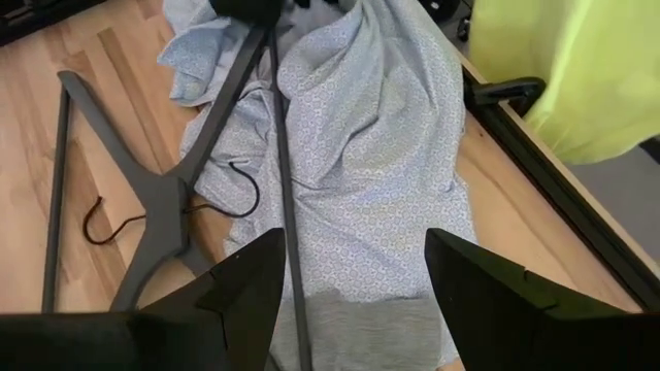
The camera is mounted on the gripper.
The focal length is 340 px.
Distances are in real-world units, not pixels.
the point at <507, 292> → the point at <480, 38> length: 17 in
the point at <391, 312>–the point at <492, 311> distance: 9 in
camera-to-point at <396, 283> distance: 12 in
depth reading for the point at <342, 325>: 11 in
